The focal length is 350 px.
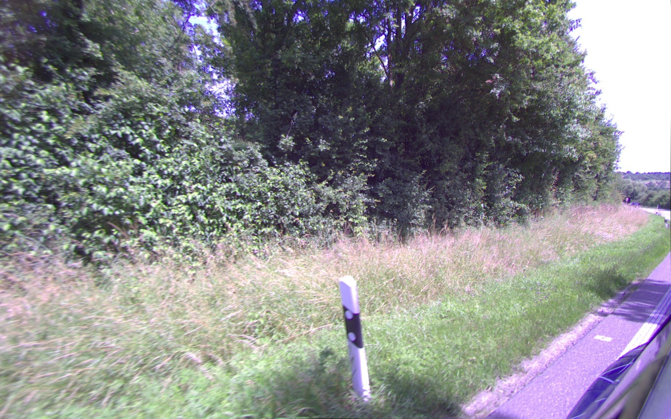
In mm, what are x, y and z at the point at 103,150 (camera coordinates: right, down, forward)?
(-3348, -776, 5105)

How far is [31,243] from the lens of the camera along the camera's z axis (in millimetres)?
4340

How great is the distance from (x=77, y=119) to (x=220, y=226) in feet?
8.50

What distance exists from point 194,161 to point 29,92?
89.9 inches

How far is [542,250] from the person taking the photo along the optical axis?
1008cm

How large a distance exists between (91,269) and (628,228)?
24466 mm

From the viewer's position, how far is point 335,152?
26.1 feet

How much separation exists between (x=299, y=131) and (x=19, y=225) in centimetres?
500

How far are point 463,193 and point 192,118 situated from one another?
28.5 feet

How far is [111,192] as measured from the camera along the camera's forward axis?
456cm

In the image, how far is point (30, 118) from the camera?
178 inches

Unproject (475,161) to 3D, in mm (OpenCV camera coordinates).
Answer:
(5246, -1545, 12620)

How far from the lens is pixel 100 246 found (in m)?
4.43

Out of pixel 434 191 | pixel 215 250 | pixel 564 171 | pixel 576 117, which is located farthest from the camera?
pixel 564 171

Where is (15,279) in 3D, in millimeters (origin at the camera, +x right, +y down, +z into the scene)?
(-3673, 832, 4037)

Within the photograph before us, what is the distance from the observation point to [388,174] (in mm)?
9955

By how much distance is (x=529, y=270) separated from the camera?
26.7ft

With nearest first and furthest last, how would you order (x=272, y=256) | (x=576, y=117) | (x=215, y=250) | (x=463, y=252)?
1. (x=215, y=250)
2. (x=272, y=256)
3. (x=463, y=252)
4. (x=576, y=117)

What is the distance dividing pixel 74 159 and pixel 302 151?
172 inches

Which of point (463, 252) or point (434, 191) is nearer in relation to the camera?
point (463, 252)

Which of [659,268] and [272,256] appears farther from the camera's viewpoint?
[659,268]

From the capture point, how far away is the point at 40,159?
462 centimetres

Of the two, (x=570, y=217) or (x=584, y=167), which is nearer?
(x=570, y=217)
